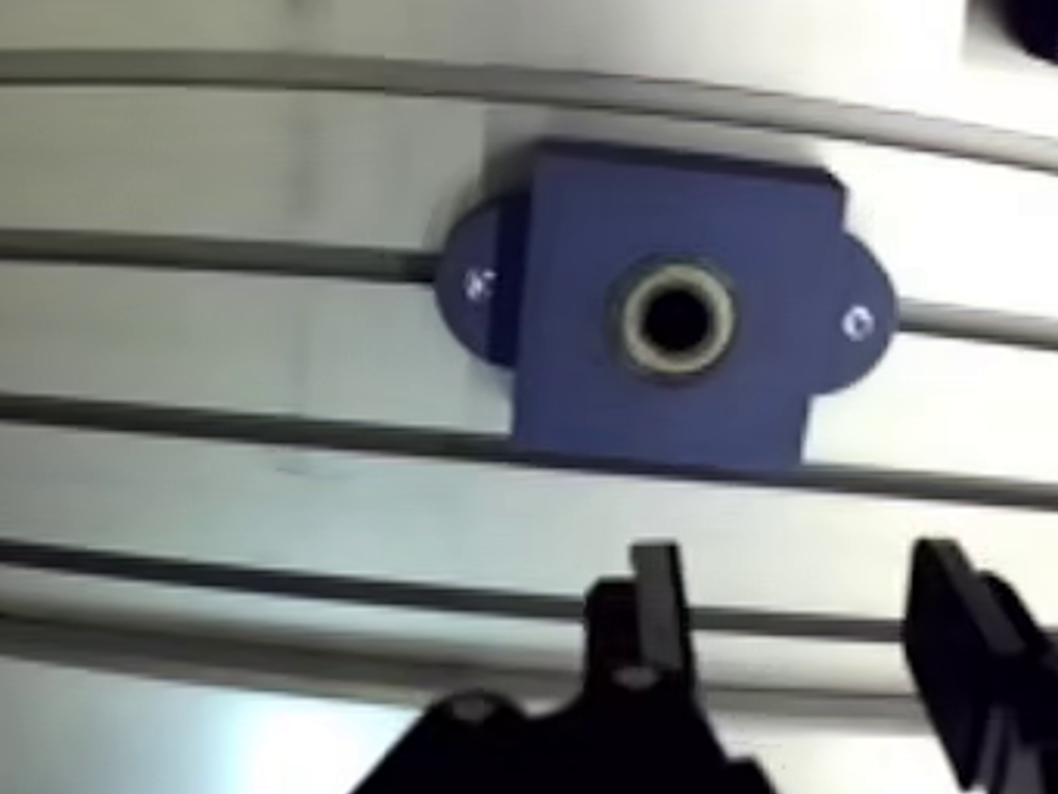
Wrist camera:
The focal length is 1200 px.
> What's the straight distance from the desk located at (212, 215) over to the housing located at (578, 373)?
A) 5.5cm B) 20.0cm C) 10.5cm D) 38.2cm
C
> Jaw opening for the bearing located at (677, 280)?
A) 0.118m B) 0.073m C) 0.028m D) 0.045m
C
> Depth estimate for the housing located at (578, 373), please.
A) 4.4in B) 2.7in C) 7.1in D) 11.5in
D
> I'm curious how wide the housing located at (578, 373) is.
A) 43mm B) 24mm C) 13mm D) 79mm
D
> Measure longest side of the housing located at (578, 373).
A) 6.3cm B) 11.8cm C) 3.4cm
B
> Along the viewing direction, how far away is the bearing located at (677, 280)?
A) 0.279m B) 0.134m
A
